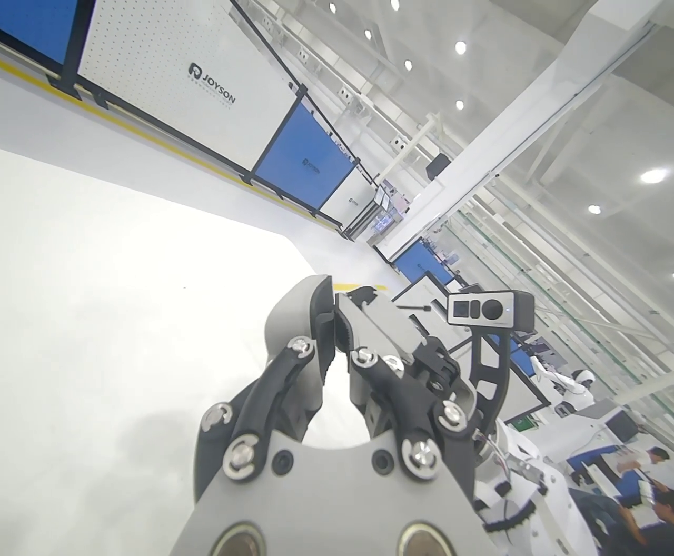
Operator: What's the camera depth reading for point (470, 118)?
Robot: The depth at point (470, 118) is 4.03 meters.
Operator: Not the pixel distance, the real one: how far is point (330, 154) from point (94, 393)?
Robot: distance from point (330, 154) to point (94, 393) is roughly 2.92 meters
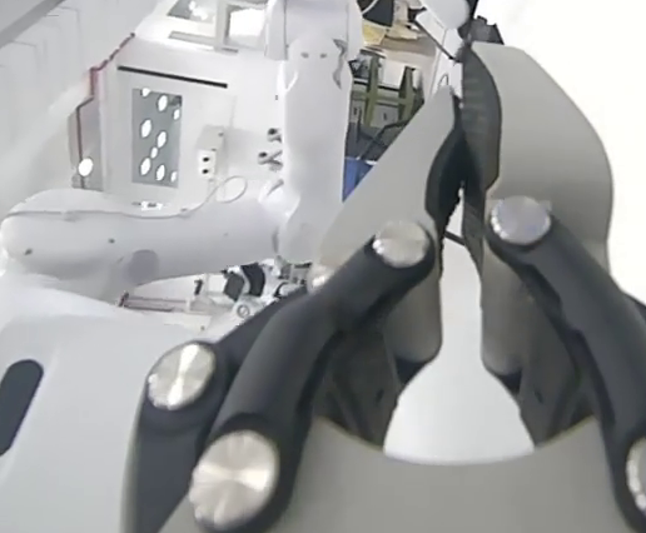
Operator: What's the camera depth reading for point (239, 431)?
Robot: The depth at point (239, 431) is 0.08 meters.
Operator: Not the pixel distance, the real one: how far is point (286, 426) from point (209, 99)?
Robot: distance from point (286, 426) to point (209, 99) is roughly 5.87 meters
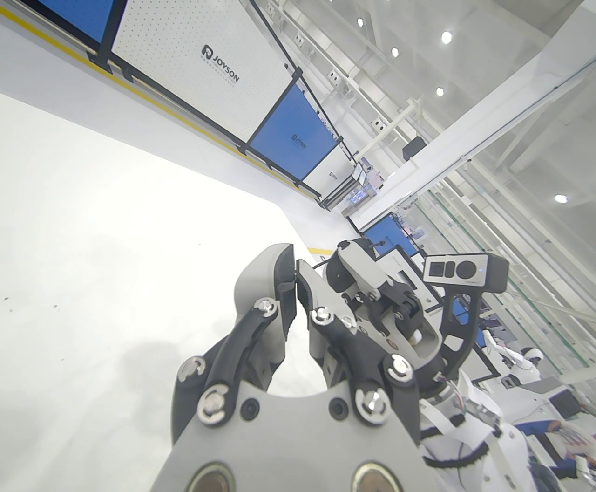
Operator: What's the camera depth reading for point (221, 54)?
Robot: The depth at point (221, 54) is 1.57 meters.
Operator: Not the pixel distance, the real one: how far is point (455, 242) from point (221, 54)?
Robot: distance from point (455, 242) to point (221, 54) is roughly 5.05 meters
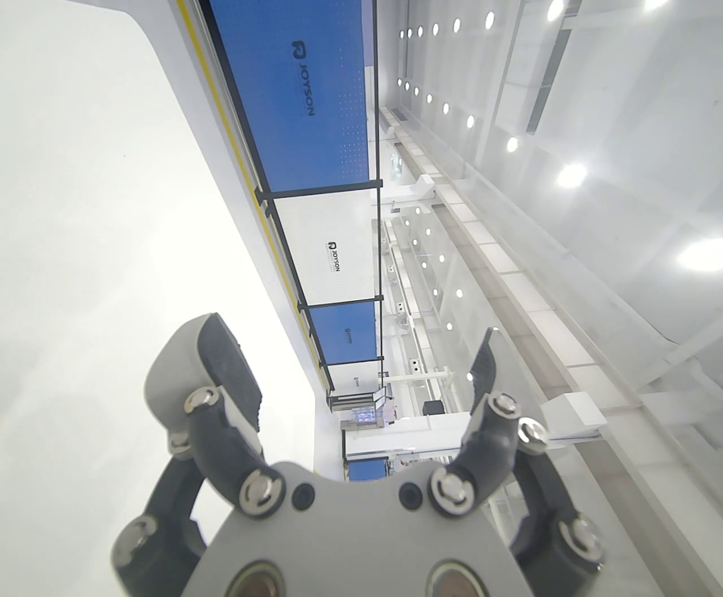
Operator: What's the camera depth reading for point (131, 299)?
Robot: The depth at point (131, 299) is 0.24 meters.
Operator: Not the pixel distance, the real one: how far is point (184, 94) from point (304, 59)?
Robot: distance from point (184, 94) to point (304, 59) is roughly 0.83 meters
